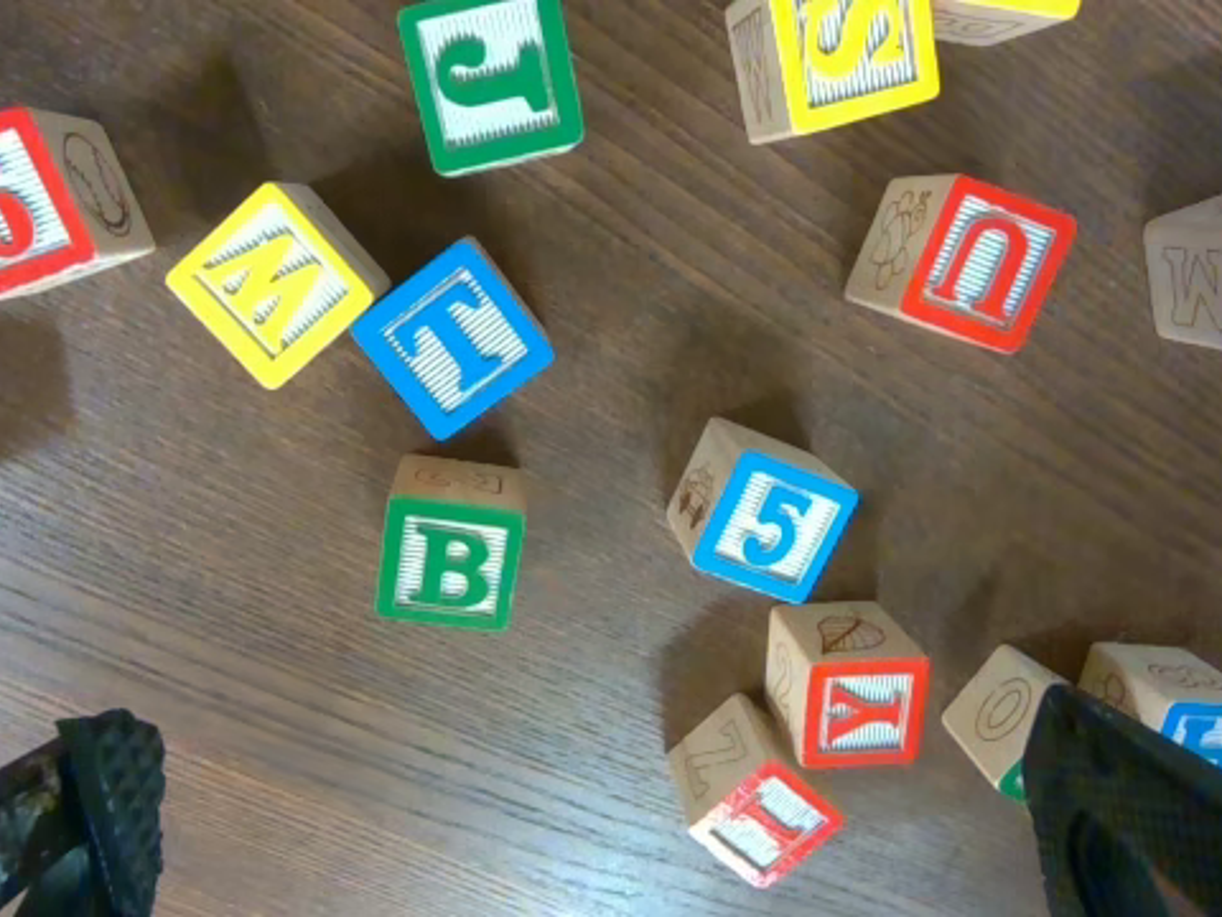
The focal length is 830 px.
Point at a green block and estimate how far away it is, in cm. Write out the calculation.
Position in the image: (484, 47)
Edge pixels: (416, 95), (570, 60)
Span in the image = sqrt((570 - 416)**2 + (95 - 60)**2) = 158 px
Physical span ~ 3.0 cm
Distance from the camera = focal length * physical span / span in the image = 830 * 3.0 / 158 = 15.8 cm
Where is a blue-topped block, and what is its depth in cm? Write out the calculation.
Position in the image: (451, 340)
Edge pixels: (394, 386), (515, 294)
Span in the image = sqrt((515 - 394)**2 + (386 - 294)**2) = 152 px
Physical span ~ 3.1 cm
Distance from the camera = focal length * physical span / span in the image = 830 * 3.1 / 152 = 16.9 cm
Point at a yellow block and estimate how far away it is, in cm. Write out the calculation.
Position in the image: (266, 281)
Edge pixels: (222, 222), (332, 339)
Span in the image = sqrt((332 - 222)**2 + (339 - 222)**2) = 161 px
Physical span ~ 3.0 cm
Distance from the camera = focal length * physical span / span in the image = 830 * 3.0 / 161 = 15.5 cm
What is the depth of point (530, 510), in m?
0.213
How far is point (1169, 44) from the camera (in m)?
0.190
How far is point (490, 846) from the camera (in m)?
0.244
